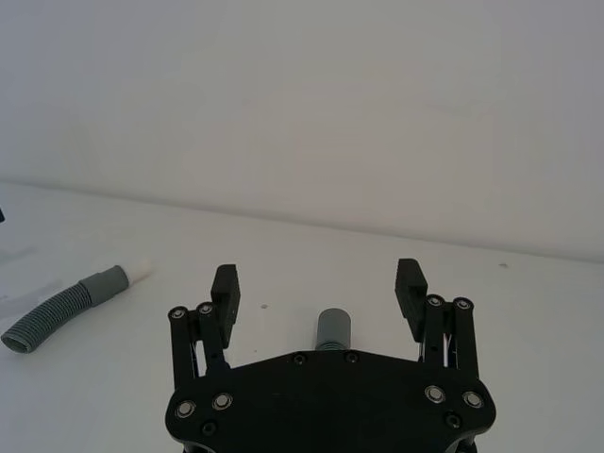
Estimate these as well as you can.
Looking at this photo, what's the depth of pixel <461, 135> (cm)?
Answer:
36.0cm.
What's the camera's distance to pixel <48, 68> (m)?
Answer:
0.419m.
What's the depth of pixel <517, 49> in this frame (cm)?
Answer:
31.1cm.
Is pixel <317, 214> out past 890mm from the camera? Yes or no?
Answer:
No.
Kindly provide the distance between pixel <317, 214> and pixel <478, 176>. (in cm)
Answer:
18.2cm.
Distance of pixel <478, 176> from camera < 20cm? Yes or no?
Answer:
No.
